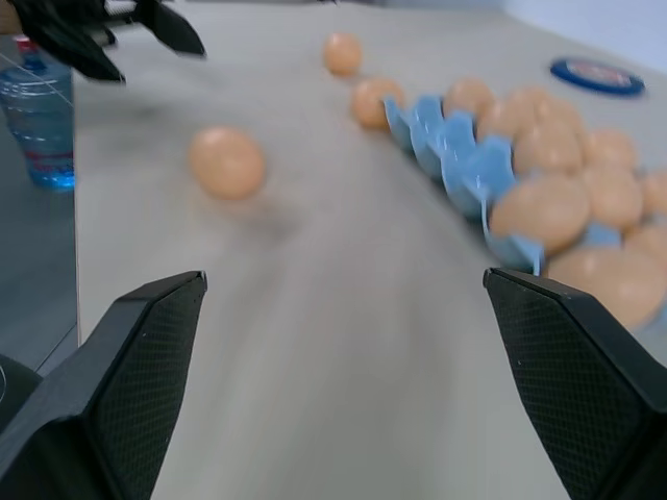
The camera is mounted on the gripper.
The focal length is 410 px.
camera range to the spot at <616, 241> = 20cm
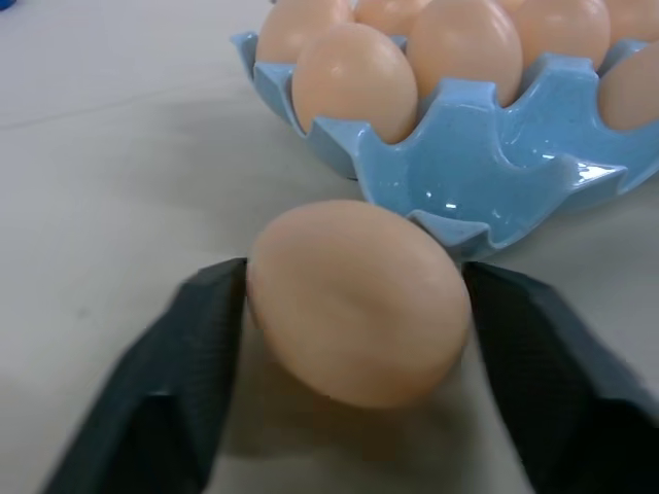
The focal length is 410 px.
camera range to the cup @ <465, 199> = 12cm
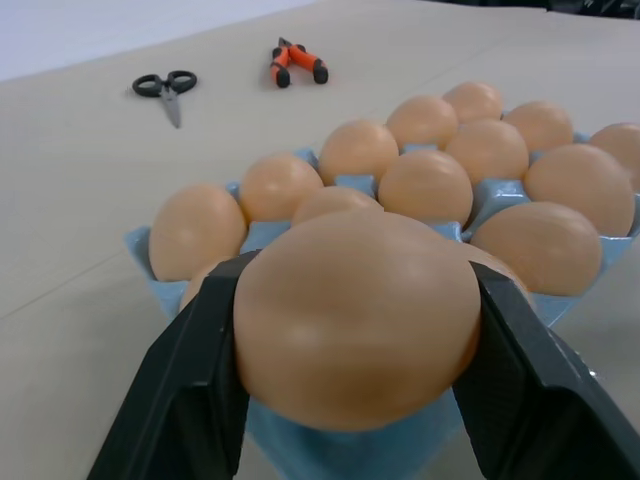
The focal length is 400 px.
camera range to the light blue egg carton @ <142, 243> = 16cm
